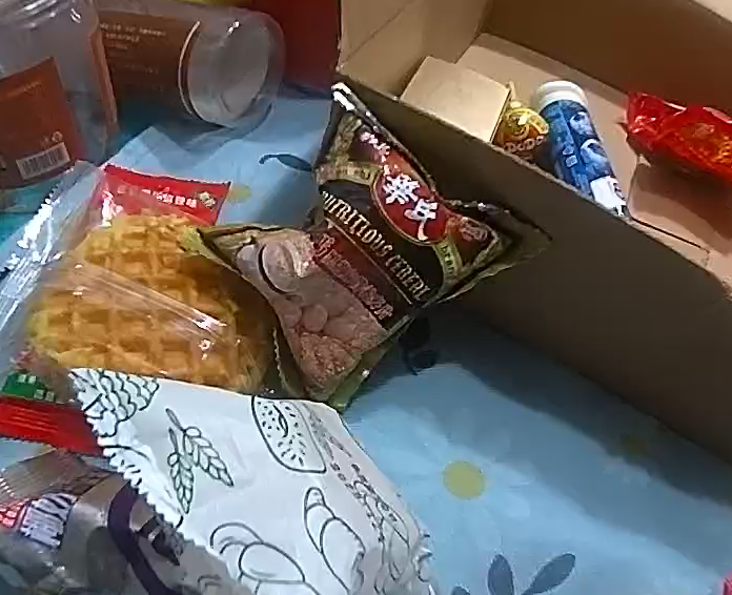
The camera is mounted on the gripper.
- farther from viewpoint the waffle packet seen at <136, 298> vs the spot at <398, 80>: spot at <398, 80>
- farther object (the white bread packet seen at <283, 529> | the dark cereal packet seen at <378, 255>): dark cereal packet
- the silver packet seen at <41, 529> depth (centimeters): 15.0
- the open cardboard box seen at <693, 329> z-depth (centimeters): 20.4
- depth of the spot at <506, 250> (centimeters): 21.7
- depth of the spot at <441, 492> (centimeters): 21.5
